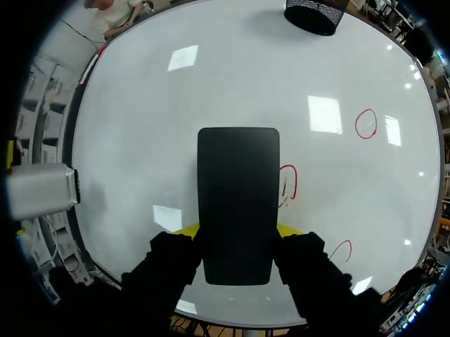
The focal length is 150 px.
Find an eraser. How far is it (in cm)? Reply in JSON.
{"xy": [238, 203], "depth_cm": 8.5}
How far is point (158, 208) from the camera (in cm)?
14.5
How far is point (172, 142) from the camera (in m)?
0.140
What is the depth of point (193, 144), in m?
0.137
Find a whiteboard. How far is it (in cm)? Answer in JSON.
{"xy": [176, 105], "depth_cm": 13.9}
